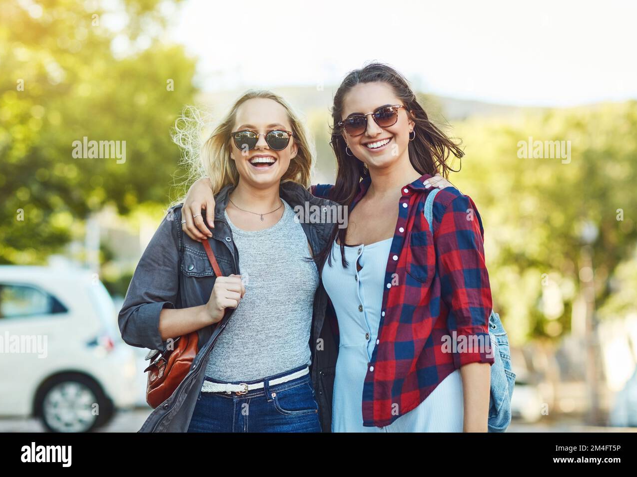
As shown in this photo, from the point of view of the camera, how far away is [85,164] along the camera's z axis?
43.7ft

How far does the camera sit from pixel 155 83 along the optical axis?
1397cm

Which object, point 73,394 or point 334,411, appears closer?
point 334,411

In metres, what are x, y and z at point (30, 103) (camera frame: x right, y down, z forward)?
(-5.42, -2.55, 13.21)

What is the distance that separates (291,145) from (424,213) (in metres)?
0.73

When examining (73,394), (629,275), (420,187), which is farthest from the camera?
(629,275)

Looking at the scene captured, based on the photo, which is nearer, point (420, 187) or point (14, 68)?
point (420, 187)

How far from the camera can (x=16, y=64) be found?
40.4 ft

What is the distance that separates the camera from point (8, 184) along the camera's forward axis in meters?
13.0

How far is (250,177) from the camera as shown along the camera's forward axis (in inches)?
113

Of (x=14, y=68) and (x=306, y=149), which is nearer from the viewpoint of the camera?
(x=306, y=149)

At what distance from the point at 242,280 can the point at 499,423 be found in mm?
1116

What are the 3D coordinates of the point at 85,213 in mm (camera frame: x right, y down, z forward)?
(-4721, -511, 14187)

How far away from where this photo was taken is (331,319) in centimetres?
294

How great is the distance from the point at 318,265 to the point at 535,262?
1540 cm

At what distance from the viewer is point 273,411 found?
268cm

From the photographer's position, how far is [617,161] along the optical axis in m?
15.6

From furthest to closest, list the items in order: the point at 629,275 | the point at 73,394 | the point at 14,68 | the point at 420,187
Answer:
the point at 629,275
the point at 14,68
the point at 73,394
the point at 420,187

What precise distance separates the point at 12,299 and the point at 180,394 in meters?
5.90

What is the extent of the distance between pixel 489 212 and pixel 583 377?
1020 cm

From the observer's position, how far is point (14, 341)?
7.59 meters

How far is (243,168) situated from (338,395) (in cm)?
99

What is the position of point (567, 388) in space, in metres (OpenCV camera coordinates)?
(8.41, 5.08, 23.60)
